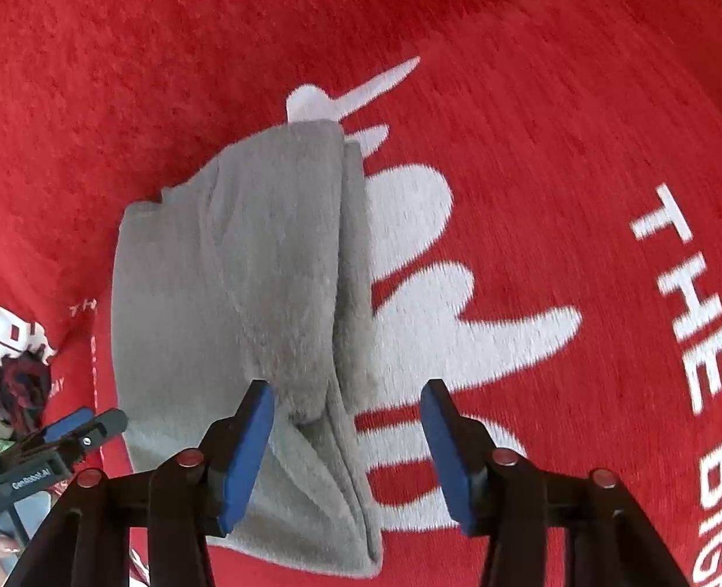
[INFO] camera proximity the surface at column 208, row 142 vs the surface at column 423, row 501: the surface at column 423, row 501
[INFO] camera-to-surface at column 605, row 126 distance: 144mm
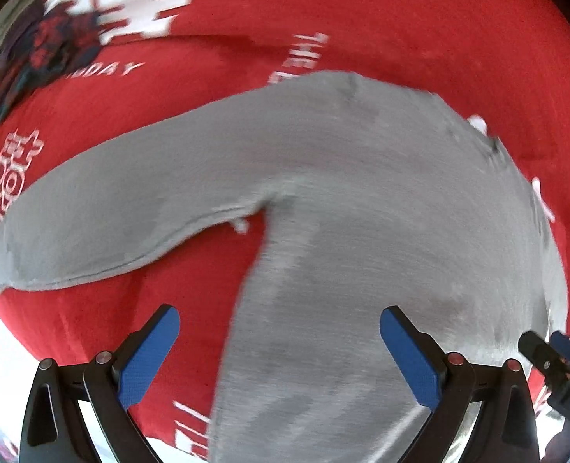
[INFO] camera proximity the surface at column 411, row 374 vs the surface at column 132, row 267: the surface at column 411, row 374
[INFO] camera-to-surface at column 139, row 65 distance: 210mm
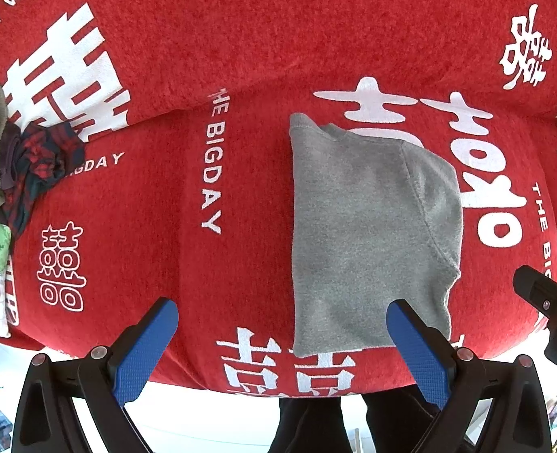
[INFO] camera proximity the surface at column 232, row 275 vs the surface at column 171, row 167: the surface at column 232, row 275
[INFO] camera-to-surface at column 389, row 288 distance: 257mm
